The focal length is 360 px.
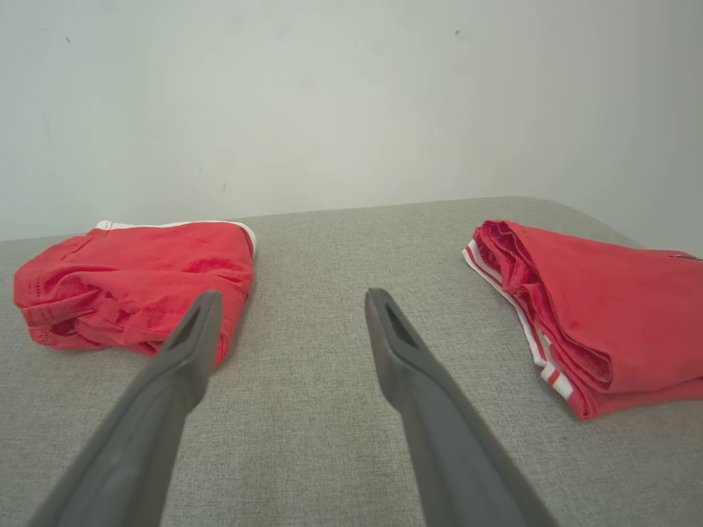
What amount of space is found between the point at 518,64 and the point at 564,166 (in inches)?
7.82

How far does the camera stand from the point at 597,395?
8.01 inches

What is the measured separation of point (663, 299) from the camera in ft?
0.800

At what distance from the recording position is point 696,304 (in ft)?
0.793

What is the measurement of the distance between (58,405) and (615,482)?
1.026 feet

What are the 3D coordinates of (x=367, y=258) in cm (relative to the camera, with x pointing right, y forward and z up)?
(1.5, 34.6, 0.5)

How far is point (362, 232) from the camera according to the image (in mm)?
399

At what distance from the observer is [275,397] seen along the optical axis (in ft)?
0.676

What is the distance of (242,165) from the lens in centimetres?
59.9

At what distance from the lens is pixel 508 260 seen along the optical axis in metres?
0.287

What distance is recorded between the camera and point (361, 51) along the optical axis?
554 mm

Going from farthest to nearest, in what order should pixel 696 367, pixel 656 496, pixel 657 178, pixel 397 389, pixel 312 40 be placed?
pixel 657 178 → pixel 312 40 → pixel 696 367 → pixel 656 496 → pixel 397 389

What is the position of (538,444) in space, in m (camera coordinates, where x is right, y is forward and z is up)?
(0.098, 0.191, -0.095)

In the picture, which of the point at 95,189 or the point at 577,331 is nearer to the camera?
the point at 577,331

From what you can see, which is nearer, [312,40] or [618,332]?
[618,332]

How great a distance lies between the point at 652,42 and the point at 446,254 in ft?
1.846

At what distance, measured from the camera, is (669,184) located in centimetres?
72.8

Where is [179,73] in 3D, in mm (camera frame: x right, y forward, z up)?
(-258, 526, 286)

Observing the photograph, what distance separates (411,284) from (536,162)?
49.1 centimetres

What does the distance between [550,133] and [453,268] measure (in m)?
0.457

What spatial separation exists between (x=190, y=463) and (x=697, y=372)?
280 mm

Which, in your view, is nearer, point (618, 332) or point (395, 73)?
point (618, 332)

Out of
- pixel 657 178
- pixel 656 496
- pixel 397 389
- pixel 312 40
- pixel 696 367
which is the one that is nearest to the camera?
pixel 397 389
